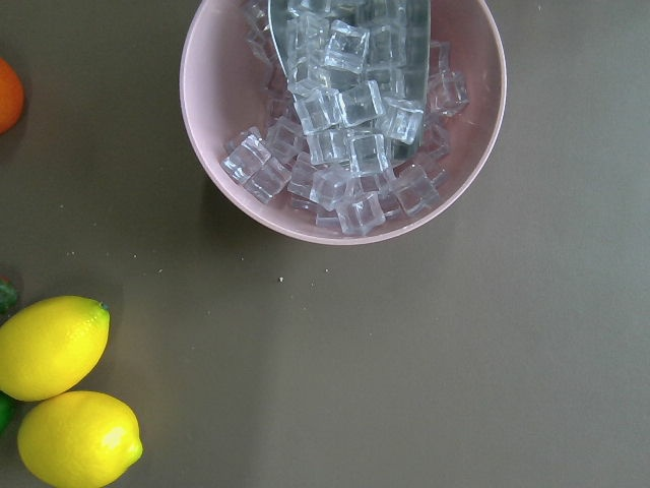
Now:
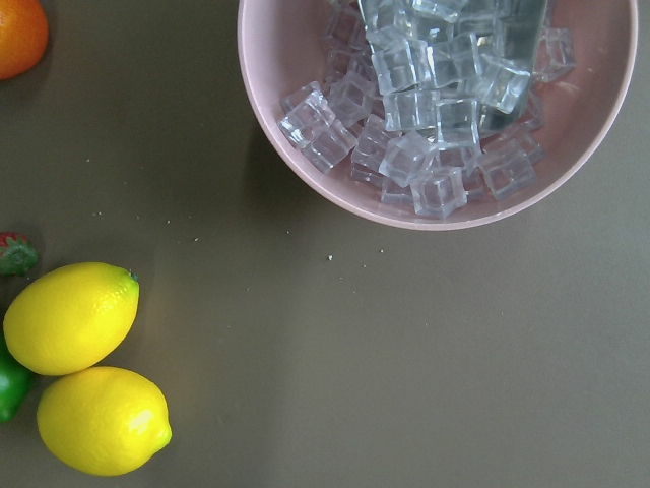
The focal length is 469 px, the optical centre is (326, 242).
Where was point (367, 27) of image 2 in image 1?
[289, 80]
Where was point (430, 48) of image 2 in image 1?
[340, 94]
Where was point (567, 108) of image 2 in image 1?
[466, 137]
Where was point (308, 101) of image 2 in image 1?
[243, 143]
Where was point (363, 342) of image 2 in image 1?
[315, 353]
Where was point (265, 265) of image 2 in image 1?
[224, 290]
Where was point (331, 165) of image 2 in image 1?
[270, 196]
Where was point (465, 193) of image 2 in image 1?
[384, 213]
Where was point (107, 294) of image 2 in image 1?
[79, 322]
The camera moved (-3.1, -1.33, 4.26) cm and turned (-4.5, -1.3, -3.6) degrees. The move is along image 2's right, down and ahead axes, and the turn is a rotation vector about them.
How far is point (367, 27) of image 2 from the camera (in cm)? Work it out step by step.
Same point in image 1: (289, 80)
Lens distortion: small
With the camera's turn undone = (289, 80) rotated by (4.5, 1.3, 3.6) degrees = (310, 36)
Shift in x = 310 - 367 = -57 px
Pixels from centre = 310 - 326 = -16 px
Depth = (focal length × move right - pixels from centre × move ahead) / shift = (469 × (-3.1) - (-16) × 4.26) / (-57) = (-1453.9 - (-68.16)) / (-57) = -1385.74 / (-57) = 24.3 cm
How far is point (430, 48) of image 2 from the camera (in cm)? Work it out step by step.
Same point in image 1: (340, 94)
Lens distortion: small
With the camera's turn undone = (340, 94) rotated by (4.5, 1.3, 3.6) degrees = (362, 54)
Shift in x = 362 - 430 = -68 px
Pixels from centre = 362 - 326 = 36 px
Depth = (focal length × move right - pixels from centre × move ahead) / shift = (469 × (-3.1) - 36 × 4.26) / (-68) = (-1453.9 - 153.36) / (-68) = -1607.26 / (-68) = 23.6 cm
